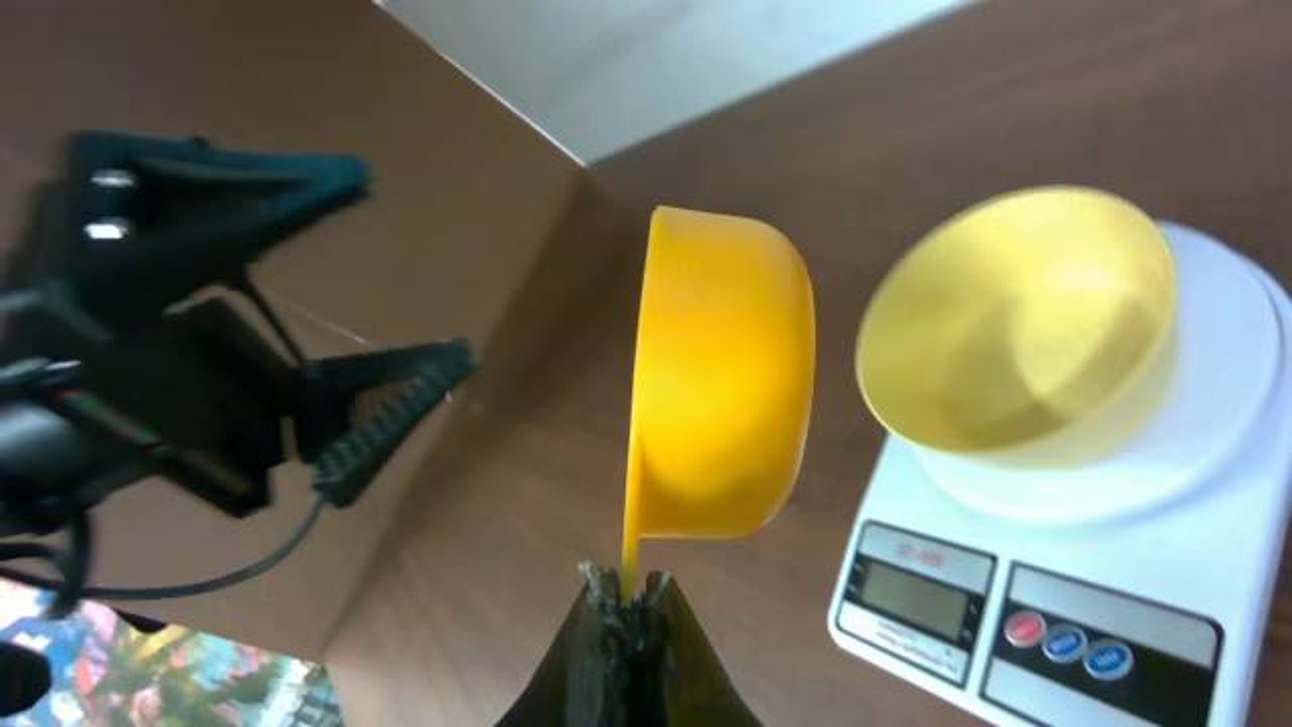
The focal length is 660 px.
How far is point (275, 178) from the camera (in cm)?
18.5
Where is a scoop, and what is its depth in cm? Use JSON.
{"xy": [729, 320], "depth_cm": 10.0}
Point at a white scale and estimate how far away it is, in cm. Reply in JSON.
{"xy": [1056, 592], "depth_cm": 25.1}
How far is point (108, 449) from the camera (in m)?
0.194
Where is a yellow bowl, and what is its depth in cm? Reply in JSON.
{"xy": [1016, 352], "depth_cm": 29.1}
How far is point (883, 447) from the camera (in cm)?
37.0
